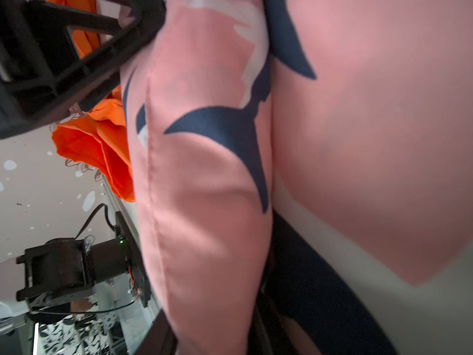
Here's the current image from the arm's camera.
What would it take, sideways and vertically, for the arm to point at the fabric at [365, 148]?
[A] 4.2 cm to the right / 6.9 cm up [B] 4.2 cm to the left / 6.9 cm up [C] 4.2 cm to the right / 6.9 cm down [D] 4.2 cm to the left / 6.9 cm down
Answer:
A
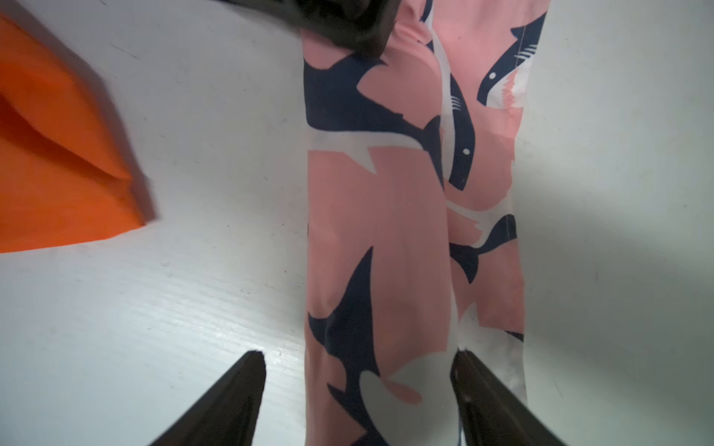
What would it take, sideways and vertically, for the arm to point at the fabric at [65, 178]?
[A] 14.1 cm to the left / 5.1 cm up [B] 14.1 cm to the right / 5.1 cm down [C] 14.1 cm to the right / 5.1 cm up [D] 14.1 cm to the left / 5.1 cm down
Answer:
A
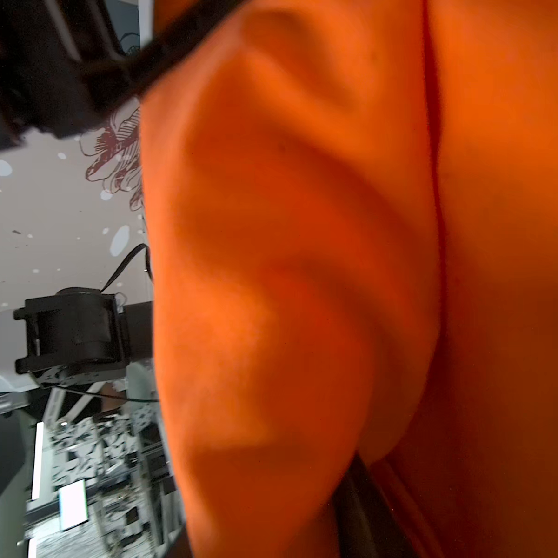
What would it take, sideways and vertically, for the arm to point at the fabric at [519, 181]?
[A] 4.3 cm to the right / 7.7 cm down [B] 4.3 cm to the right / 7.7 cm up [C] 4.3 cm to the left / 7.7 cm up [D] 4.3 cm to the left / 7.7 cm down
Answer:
B
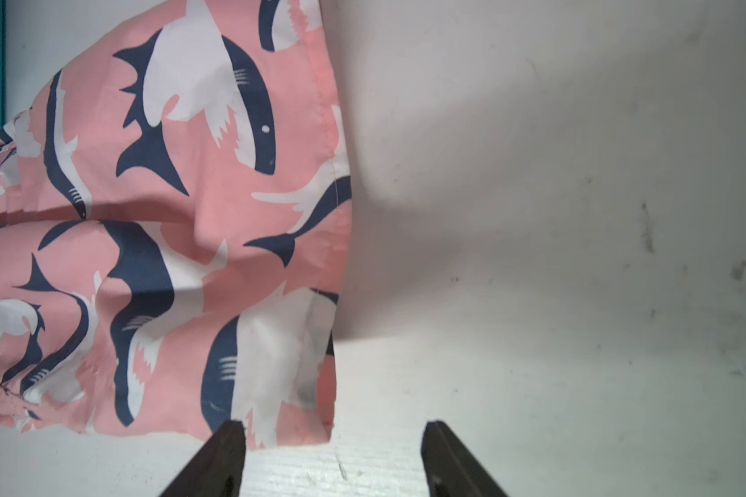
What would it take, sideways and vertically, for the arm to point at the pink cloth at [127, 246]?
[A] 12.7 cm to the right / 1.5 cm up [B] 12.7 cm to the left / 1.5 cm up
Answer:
B
